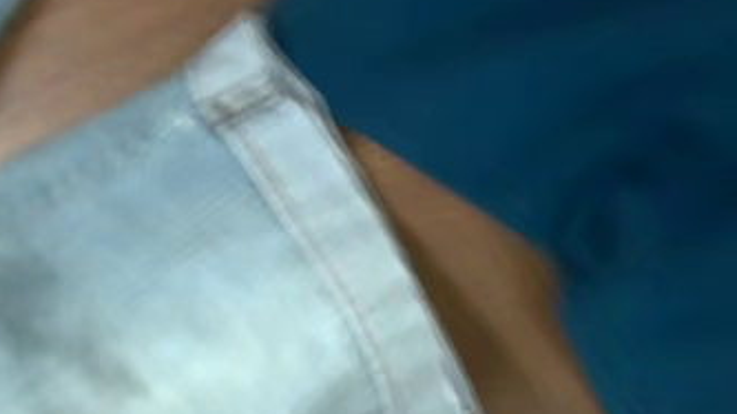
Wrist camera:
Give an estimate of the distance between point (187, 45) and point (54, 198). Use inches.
3.5 in
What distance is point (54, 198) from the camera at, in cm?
30.2 cm
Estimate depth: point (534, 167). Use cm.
27.4 cm
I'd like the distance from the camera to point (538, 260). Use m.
0.281 m
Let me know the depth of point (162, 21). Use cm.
29.0 cm
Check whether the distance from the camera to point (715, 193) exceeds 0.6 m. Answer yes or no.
no
